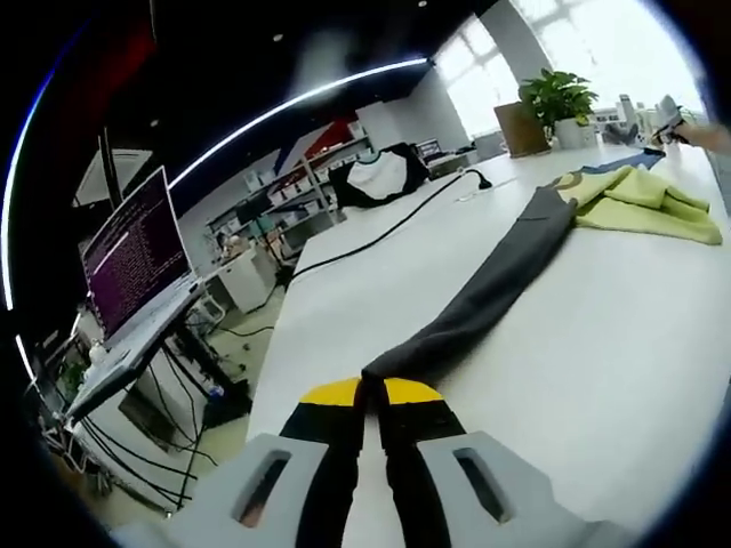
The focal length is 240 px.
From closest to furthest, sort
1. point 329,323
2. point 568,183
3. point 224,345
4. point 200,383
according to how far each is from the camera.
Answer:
point 329,323, point 568,183, point 200,383, point 224,345

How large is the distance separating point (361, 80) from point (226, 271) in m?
4.092

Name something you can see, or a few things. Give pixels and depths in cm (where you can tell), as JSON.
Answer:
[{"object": "grey sleeve", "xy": [480, 301], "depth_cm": 17.9}, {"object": "white table", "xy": [594, 343]}]

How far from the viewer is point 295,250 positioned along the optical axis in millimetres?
4704

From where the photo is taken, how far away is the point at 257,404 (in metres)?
0.188

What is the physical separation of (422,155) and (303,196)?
2.770m

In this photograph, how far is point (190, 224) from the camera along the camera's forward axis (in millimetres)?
4510

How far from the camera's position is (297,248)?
15.603 feet

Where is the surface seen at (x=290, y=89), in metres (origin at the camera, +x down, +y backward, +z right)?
(-2.779, -2.736, -1.272)

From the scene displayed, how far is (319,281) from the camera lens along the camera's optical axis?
0.439 metres

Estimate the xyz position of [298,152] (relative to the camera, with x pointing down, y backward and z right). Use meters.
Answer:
(-2.602, -4.624, -1.644)

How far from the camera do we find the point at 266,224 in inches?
137.72

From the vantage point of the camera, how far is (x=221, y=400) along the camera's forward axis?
1.273 m

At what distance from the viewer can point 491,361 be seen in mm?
137

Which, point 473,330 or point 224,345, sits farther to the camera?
point 224,345

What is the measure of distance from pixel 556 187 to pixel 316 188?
4.898m

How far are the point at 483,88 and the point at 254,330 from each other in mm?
4543
